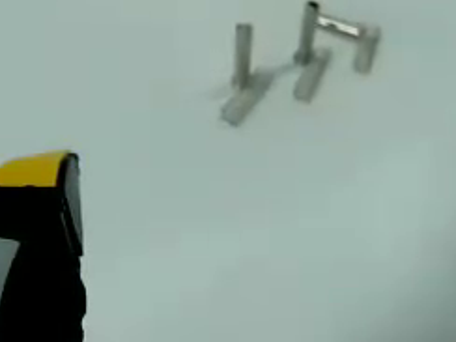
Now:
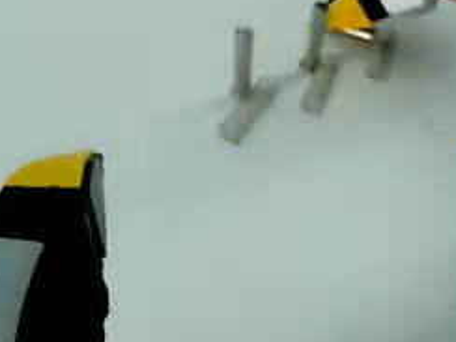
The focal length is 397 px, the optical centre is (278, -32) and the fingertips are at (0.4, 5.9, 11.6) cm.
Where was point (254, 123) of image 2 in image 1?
[252, 110]
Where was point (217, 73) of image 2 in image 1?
[218, 64]
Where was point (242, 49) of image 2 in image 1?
[241, 42]
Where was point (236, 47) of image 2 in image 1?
[236, 41]
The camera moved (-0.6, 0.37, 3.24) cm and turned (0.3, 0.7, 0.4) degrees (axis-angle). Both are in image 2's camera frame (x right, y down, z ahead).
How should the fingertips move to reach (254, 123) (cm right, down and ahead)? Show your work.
Same point in image 1: (252, 110)
Lens distortion: too large to triangulate
Estimated depth ≈ 24.7 cm
Right of the camera ≈ -1.6 cm
Down from the camera ≈ 10.2 cm
Offset = (right, down, depth) - fingertips = (-1.6, 10.2, 24.7) - (0.4, 5.9, 11.6) = (-2.0, 4.3, 13.1) cm
Between the fingers? no
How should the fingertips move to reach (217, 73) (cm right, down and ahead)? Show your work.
Same point in image 1: (218, 64)
Lens distortion: small
Without the rotation = (218, 64) rotated by (-0.3, -0.7, -0.4) degrees = (214, 67)
Parallax in y = 67 - 73 = -6 px, too small to triangulate
Estimated depth ≈ 28.4 cm
Right of the camera ≈ -4.5 cm
Down from the camera ≈ 7.8 cm
Offset = (right, down, depth) - fingertips = (-4.5, 7.8, 28.4) - (0.4, 5.9, 11.6) = (-4.9, 1.9, 16.8) cm
Between the fingers? no
